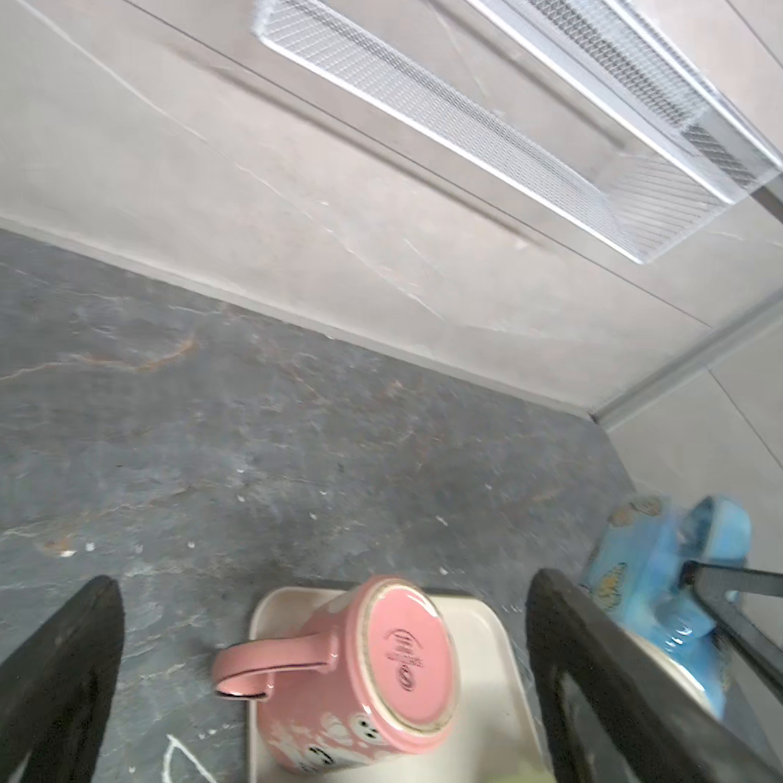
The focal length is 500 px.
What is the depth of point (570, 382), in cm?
86.0
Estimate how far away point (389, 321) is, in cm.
68.6
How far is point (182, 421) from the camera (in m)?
0.45
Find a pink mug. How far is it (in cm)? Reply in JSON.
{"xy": [355, 686], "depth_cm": 26.9}
